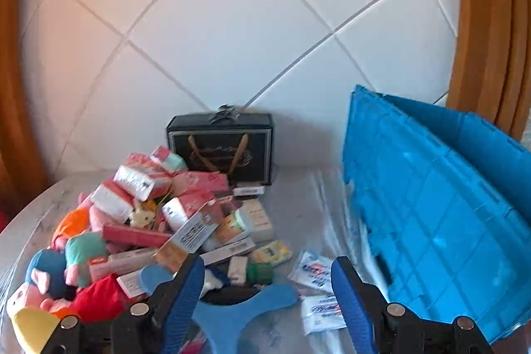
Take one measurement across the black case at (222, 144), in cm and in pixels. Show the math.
Physical size ≈ 26.1 cm
Edges: (167, 139), (272, 149)
Size in the image = √((272 - 167)² + (149 - 139)²) = 105 px
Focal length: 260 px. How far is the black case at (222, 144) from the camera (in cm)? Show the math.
Depth = focal length × physical size / size in the image = 260 × 26.1 / 105 = 64.6 cm
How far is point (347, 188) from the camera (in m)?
0.641
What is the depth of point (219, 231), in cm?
47.4
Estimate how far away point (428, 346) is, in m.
0.061
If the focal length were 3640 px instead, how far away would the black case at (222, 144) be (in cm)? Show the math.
Depth = focal length × physical size / size in the image = 3640 × 26.1 / 105 = 904.8 cm
